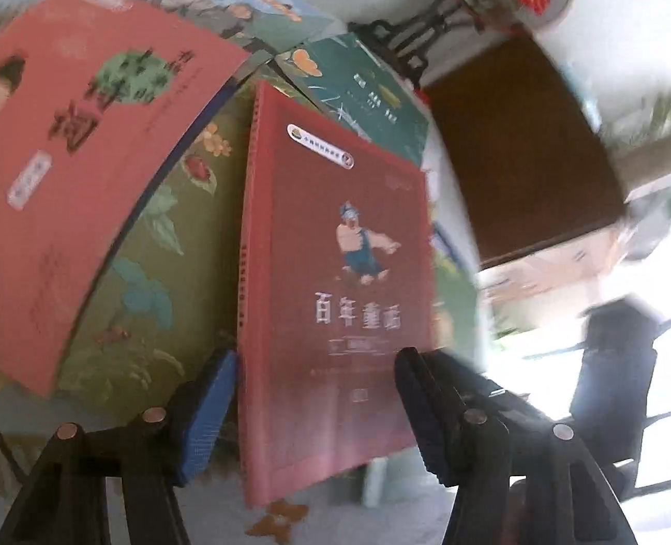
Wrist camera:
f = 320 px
[request] Do you think the spot at (135,455) or the spot at (265,521) is closer to the camera?
[reply] spot at (135,455)
[request] Find which of the spot at (308,6) and the spot at (272,121) lies farther from the camera.
[reply] spot at (308,6)
[request] The spot at (266,77) vs the spot at (152,182), which is nearer the lens?
[reply] spot at (152,182)
[request] What depth would a depth sensor at the camera report for the spot at (209,534)? I need it in mm.
[reply] 109
[request] Could you work out the distance between the spot at (135,455) and the spot at (266,77)? I need it in mm.
[reply] 220
